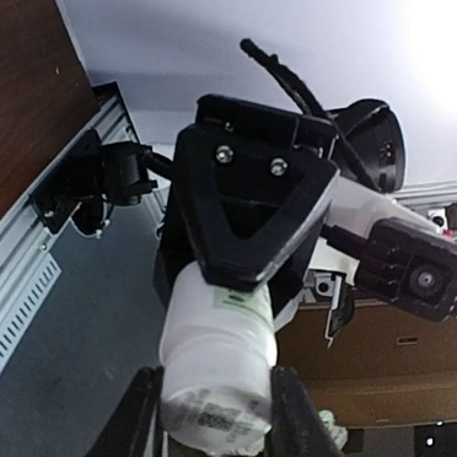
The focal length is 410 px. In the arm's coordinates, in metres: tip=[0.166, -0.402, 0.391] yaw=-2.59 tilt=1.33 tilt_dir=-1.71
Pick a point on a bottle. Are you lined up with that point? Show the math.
Bottle: at (216, 360)
Where the gripper would land if lowered vertically: (214, 388)
Offset right in the image ~ -0.016 m
Offset up in the image ~ 0.007 m
Image right, in the arm's axes = (cos(yaw), sin(yaw)) = (cos(-2.59), sin(-2.59)) = (-0.852, -0.524)
Image up, in the arm's axes = (-sin(yaw), cos(yaw)) = (0.524, -0.852)
Move = offset right * image right + offset up * image up = -0.016 * (-0.852, -0.524) + 0.007 * (0.524, -0.852) = (0.017, 0.002) m
New position = tip + move = (0.166, -0.402) + (0.017, 0.002) = (0.183, -0.400) m
Distance to move = sqrt(0.017**2 + 0.002**2) = 0.017 m
Lined up (within 0.02 m)? 0.017 < 0.02, so yes
